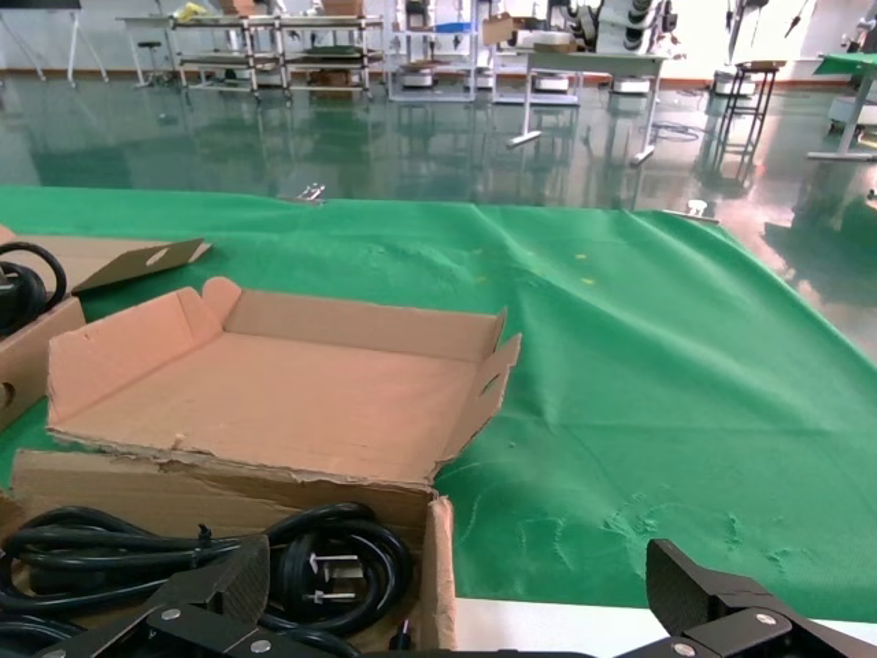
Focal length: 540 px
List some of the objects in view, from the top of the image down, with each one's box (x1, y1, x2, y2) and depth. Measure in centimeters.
- metal shelf cart: [384, 0, 480, 103], 469.6 cm
- open cardboard box: [481, 12, 515, 45], 314.0 cm
- metal shelf cart: [277, 16, 384, 99], 478.7 cm
- metal shelf cart: [170, 16, 282, 100], 499.6 cm
- black stool: [718, 60, 785, 159], 359.6 cm
- black power cable: [652, 121, 704, 143], 375.5 cm
- green tablecloth: [0, 188, 877, 621], 40.3 cm
- open cardboard box: [0, 226, 208, 430], 56.6 cm
- black power cable: [0, 241, 67, 336], 36.8 cm
- open cardboard box: [14, 278, 521, 648], 34.4 cm
- black power cable: [0, 503, 412, 658], 25.0 cm

